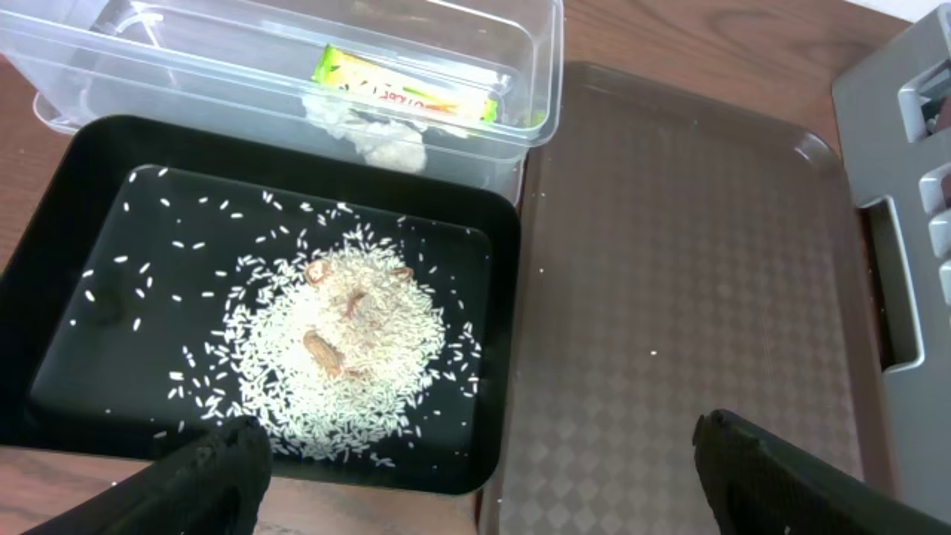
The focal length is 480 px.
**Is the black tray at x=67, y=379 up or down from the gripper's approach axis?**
down

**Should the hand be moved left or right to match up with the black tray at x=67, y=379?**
left

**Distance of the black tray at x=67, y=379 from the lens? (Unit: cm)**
~26.7cm

